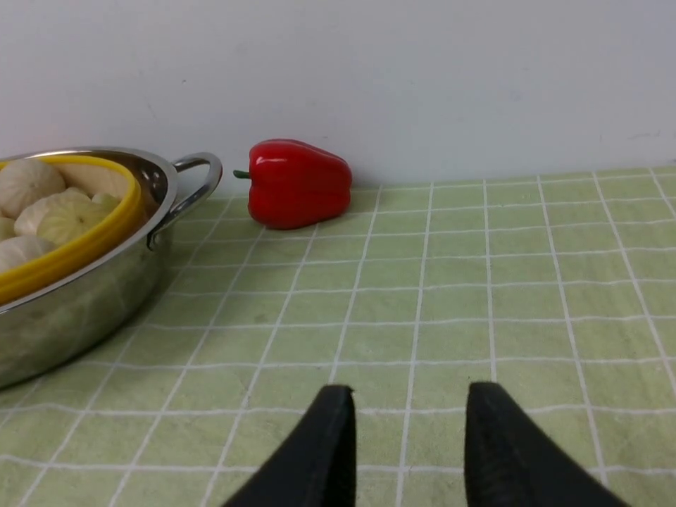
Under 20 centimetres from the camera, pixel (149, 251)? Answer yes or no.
No
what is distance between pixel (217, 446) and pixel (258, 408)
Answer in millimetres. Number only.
31
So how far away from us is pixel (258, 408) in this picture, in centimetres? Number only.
37.0
